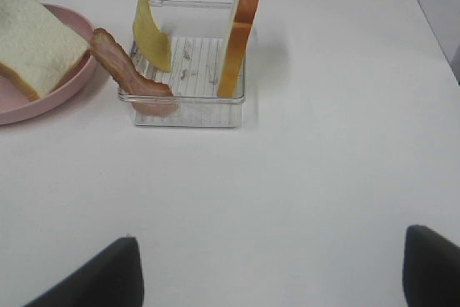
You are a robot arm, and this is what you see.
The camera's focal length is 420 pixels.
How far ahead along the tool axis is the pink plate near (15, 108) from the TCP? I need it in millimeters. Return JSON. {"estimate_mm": 323}
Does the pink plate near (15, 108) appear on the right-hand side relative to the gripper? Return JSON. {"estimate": false}
